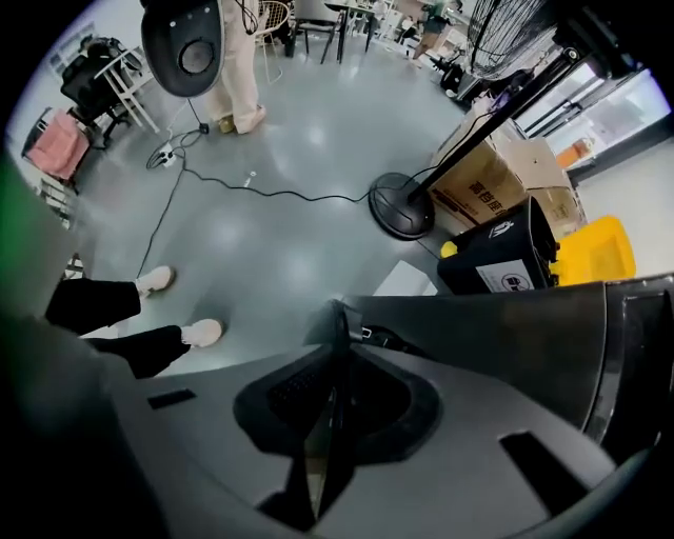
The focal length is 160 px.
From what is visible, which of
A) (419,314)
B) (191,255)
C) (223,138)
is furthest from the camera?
(223,138)

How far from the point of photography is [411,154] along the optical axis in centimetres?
91.8

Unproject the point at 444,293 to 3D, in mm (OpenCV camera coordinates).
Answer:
(596, 142, 797)

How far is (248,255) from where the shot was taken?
658 mm

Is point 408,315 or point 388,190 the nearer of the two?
point 408,315

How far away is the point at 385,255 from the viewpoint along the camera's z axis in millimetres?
771

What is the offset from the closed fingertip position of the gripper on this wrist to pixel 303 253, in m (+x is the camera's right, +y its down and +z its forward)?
(-0.153, -0.120, 0.598)

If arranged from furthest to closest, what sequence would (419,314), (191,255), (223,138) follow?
(223,138), (191,255), (419,314)

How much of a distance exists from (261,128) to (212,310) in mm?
1082

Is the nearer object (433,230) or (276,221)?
(276,221)

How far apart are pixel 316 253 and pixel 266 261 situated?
0.226 meters

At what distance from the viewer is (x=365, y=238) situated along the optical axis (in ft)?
2.511

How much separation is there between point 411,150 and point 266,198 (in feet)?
3.374

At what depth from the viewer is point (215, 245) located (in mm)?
634

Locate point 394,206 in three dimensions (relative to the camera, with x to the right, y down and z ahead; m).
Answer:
(0.285, -0.318, 0.770)

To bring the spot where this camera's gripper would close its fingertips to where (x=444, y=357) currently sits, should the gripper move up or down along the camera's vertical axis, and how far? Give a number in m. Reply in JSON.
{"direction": "down", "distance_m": 0.024}

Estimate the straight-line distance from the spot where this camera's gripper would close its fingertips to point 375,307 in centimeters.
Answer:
22.6

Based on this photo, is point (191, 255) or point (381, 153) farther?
point (381, 153)

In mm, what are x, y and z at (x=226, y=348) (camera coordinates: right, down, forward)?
(-506, 365, 583)

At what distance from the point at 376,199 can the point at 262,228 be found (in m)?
0.577

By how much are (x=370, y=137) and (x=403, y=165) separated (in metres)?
0.298

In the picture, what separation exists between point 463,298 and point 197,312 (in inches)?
36.08

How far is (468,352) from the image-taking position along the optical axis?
3.72 inches

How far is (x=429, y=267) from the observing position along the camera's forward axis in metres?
0.805

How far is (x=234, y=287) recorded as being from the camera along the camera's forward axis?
629mm

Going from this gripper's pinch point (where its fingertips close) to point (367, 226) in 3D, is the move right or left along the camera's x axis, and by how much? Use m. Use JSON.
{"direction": "right", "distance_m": 0.145}

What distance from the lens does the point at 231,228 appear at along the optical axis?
2.158 ft
